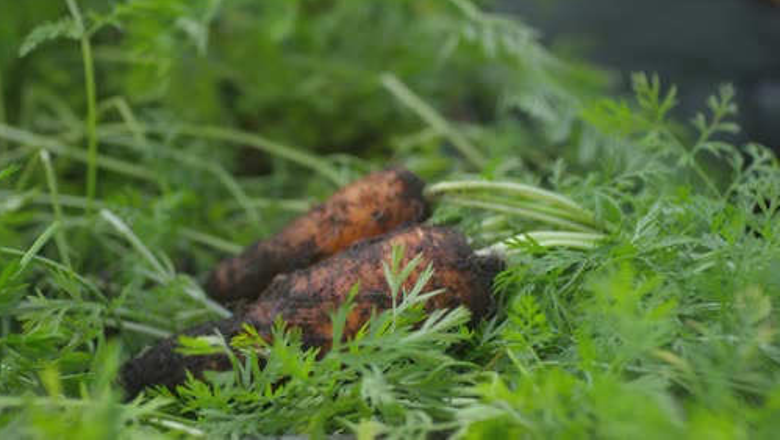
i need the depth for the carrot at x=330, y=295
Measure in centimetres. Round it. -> ~47cm.
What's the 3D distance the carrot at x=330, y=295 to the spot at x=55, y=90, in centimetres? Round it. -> ~30cm.
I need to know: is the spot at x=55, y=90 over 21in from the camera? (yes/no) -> Yes.
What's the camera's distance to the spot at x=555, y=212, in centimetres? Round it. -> ~49cm.
